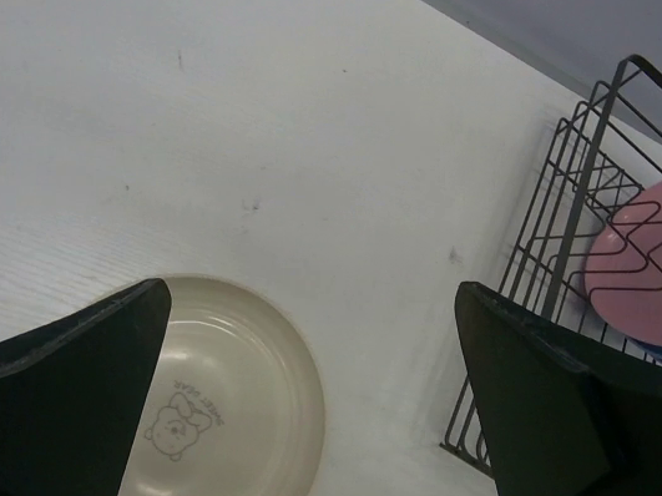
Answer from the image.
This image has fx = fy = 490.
1. To blur out the bear for privacy, which half of the image should I blur, left or right?
left
2. Relative to the gripper in the camera image, which side does the bear occupy, right or left?
left
